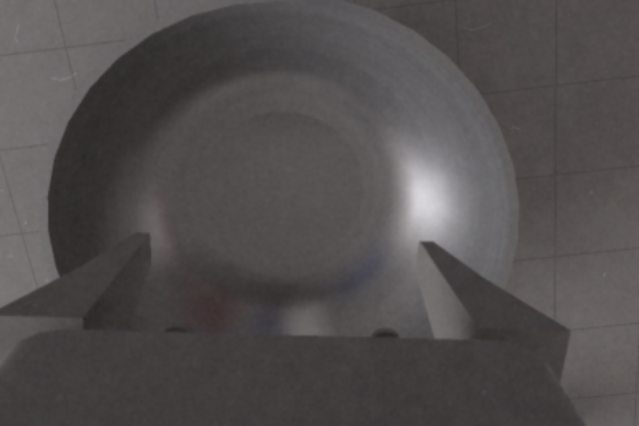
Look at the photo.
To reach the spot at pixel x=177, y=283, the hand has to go left.
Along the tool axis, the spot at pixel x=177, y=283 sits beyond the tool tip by 2.8 in.
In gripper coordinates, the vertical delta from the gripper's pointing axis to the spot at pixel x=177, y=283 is 2.1 in down.
